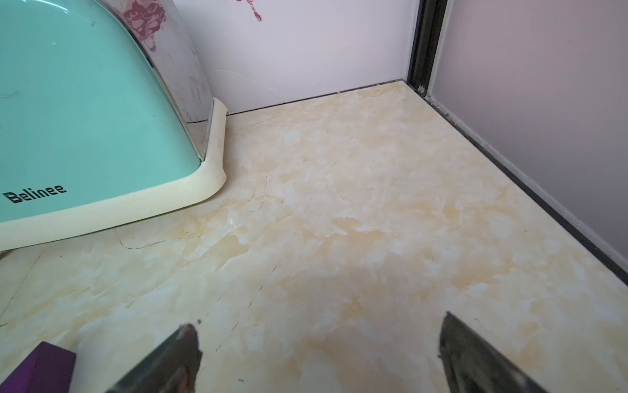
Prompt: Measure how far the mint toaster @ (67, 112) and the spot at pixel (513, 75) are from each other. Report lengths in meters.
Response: Approx. 0.436 m

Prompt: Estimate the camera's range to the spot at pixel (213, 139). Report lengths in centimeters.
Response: Approx. 30.1 cm

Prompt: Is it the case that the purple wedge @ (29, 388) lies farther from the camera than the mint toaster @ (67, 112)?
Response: No

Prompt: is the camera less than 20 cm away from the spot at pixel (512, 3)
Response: No

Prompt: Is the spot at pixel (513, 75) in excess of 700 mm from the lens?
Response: No

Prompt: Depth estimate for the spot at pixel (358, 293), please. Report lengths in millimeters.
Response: Approx. 200 mm

